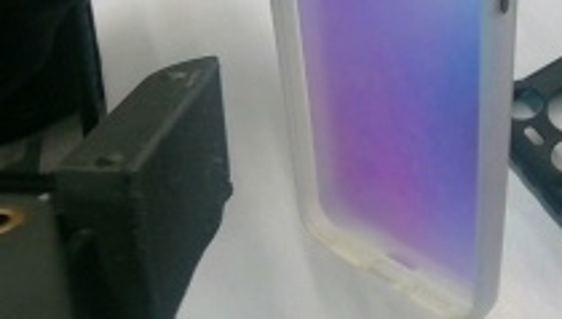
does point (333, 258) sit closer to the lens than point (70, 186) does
No
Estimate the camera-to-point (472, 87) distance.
132 mm
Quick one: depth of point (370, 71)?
156 mm
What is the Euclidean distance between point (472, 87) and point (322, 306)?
142 mm
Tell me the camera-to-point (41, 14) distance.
257 mm
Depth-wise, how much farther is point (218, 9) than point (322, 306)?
170 mm
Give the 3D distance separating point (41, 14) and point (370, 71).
163 mm
